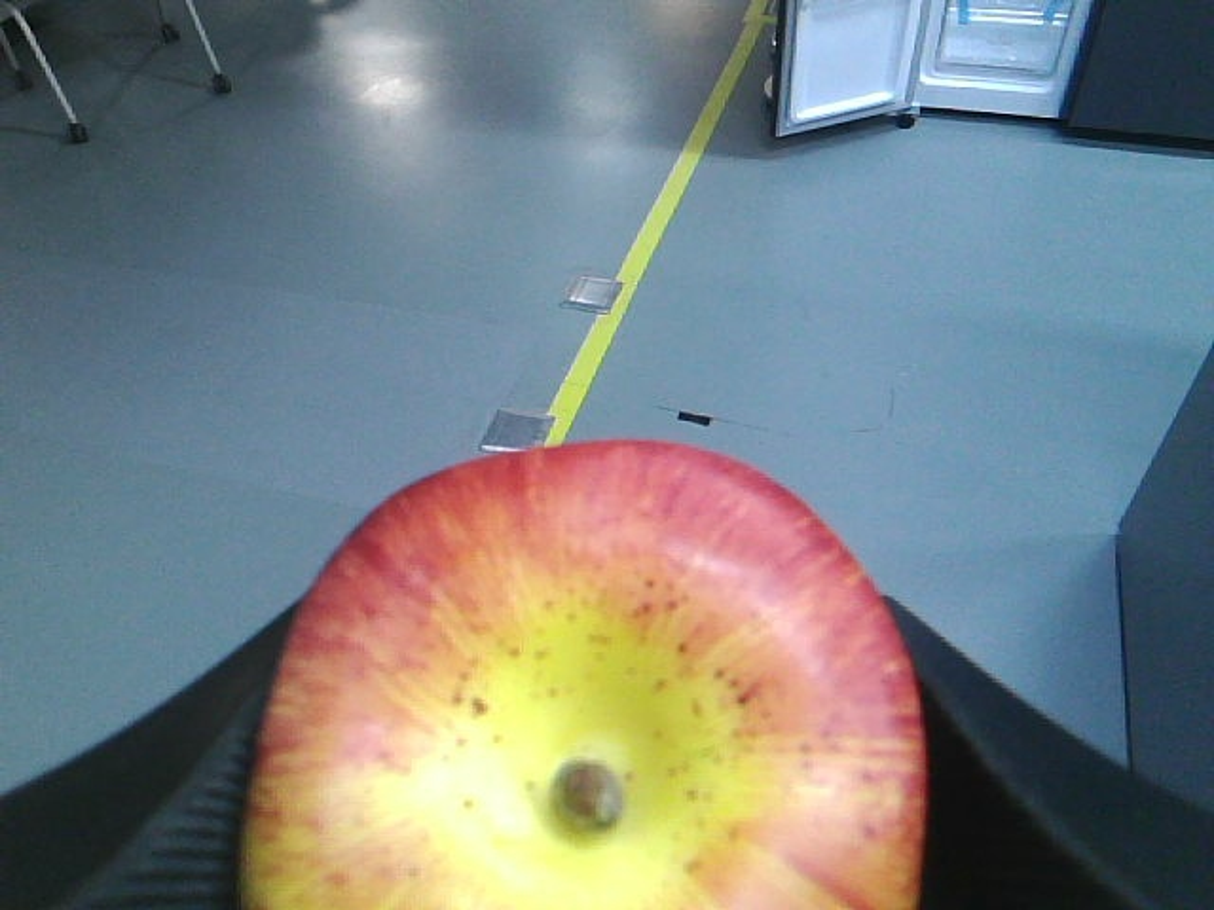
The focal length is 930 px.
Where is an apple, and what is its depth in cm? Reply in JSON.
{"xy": [592, 673], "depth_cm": 9.1}
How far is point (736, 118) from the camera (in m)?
2.575
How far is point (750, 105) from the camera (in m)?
2.630
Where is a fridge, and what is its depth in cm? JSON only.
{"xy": [854, 57], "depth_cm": 230.3}
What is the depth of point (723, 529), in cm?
9.7
